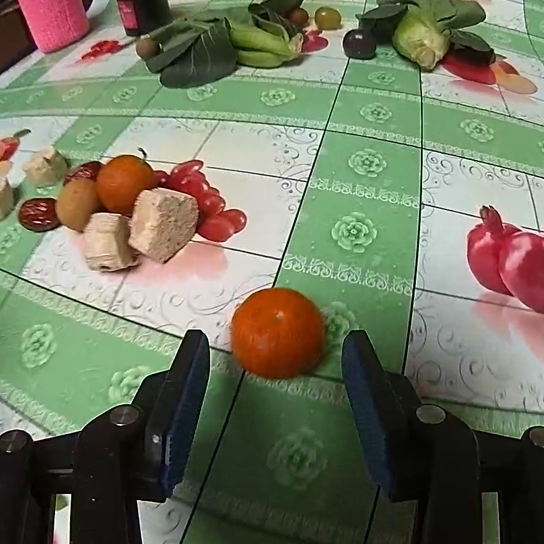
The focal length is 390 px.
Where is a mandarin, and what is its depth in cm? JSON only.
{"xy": [277, 332], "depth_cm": 12.2}
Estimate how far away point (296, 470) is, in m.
0.115
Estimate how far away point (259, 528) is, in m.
0.102
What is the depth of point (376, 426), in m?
0.077
